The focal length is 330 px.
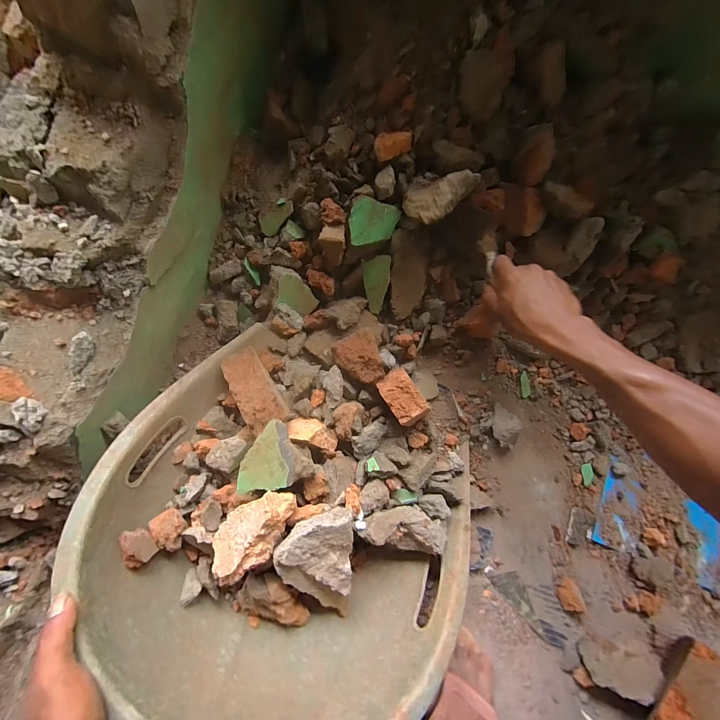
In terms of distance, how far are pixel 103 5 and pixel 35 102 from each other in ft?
0.394

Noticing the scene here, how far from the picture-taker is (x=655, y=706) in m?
0.427

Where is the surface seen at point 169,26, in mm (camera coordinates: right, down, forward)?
(-173, -302, 298)

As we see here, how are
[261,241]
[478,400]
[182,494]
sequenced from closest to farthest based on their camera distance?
1. [182,494]
2. [261,241]
3. [478,400]

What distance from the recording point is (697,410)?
0.932ft

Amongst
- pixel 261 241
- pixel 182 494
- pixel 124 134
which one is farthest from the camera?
pixel 261 241

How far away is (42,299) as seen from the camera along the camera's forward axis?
344 mm

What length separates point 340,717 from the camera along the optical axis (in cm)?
32.5

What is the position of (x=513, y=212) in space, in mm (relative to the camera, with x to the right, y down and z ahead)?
(216, -207, 464)

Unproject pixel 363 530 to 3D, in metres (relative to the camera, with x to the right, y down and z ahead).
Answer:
(0.004, 0.205, 0.393)

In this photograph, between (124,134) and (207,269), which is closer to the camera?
(124,134)

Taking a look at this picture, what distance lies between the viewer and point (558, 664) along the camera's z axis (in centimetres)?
46.5

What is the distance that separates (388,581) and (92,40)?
2.140ft

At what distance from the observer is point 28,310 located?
34.6cm

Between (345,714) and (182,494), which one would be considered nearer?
(345,714)

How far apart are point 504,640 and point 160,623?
44.9 centimetres

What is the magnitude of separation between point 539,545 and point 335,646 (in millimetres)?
321

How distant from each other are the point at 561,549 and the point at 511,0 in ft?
2.449

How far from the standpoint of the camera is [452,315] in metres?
0.507

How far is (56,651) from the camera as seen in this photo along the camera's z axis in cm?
25.0

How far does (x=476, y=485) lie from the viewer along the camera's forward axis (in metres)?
0.488

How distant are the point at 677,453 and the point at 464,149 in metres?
0.403

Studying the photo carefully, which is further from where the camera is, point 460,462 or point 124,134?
point 460,462
